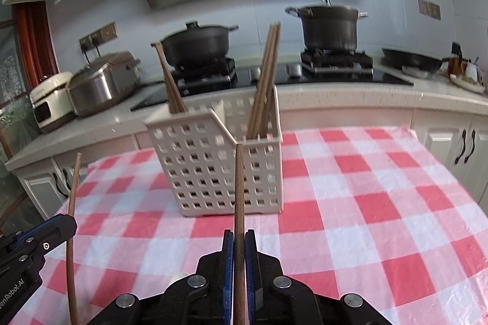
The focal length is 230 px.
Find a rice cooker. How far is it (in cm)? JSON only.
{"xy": [51, 97], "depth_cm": 68.0}
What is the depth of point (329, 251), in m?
0.228
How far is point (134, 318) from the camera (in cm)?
5.9
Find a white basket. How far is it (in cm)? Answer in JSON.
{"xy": [194, 144], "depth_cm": 24.1}
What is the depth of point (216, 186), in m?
0.273
